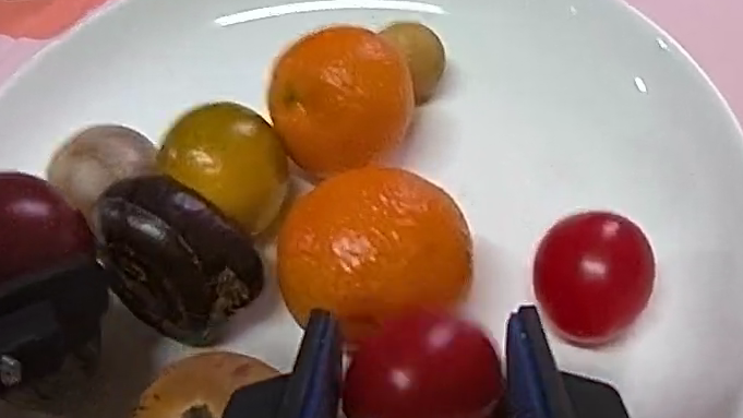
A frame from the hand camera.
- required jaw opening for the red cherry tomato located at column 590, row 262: 0.029 m
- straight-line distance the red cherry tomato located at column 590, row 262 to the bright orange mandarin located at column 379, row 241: 0.050 m
